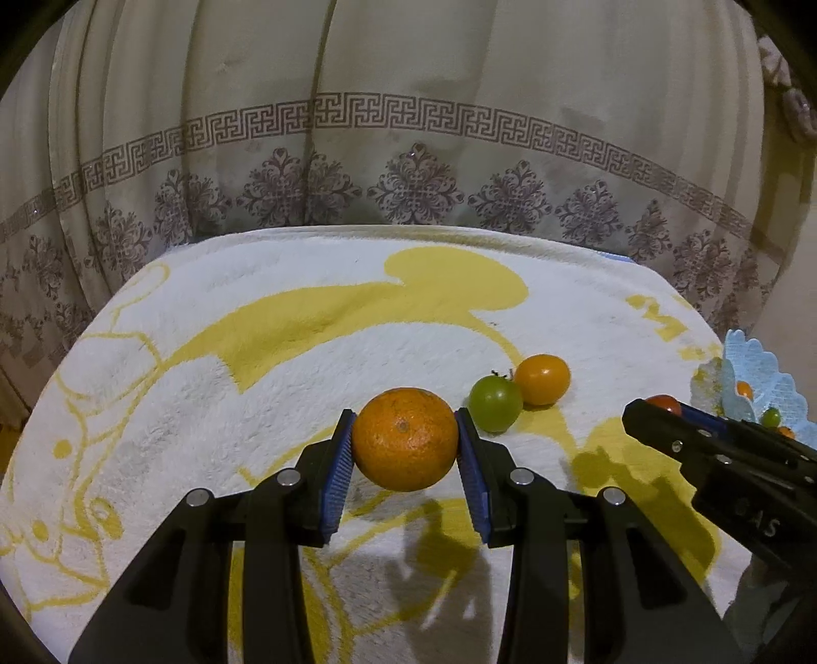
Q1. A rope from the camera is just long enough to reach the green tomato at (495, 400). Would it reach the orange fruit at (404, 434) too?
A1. Yes.

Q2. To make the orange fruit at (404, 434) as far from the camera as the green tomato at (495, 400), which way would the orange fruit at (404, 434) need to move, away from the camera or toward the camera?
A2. Away from the camera.

